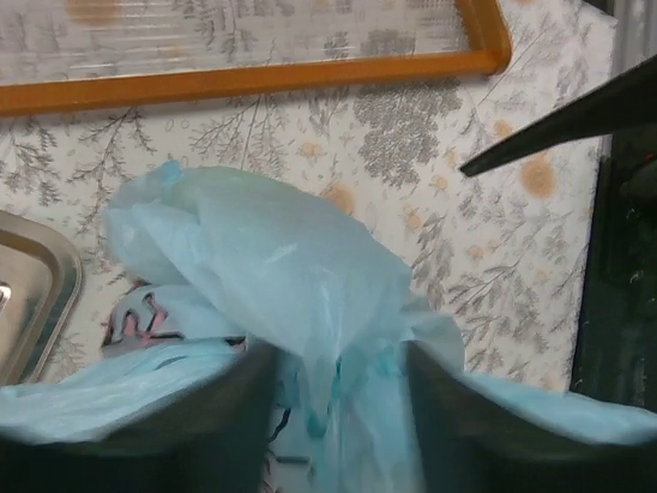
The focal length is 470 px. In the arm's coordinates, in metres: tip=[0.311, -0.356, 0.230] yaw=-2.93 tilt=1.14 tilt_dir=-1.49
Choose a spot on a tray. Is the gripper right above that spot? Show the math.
Tray: at (25, 266)
Where the gripper would land: (338, 350)
Gap right in the image ≈ -0.165 m
Gap up in the image ≈ 0.072 m
Image right, in the arm's axes = (cos(yaw), sin(yaw)) = (cos(-2.93), sin(-2.93)) = (-0.978, -0.210)
Image up, in the arm's axes = (-sin(yaw), cos(yaw)) = (0.210, -0.978)
Move = gap right × image right + gap up × image up = -0.165 × (-0.978, -0.210) + 0.072 × (0.210, -0.978) = (0.176, -0.036) m
New position = tip + move = (0.311, -0.356) + (0.176, -0.036) = (0.487, -0.392) m
Length of the move = √(0.176² + (-0.036)²) = 0.180 m
Lined up (within 0.02 m)? 0.180 ≥ 0.02, so no
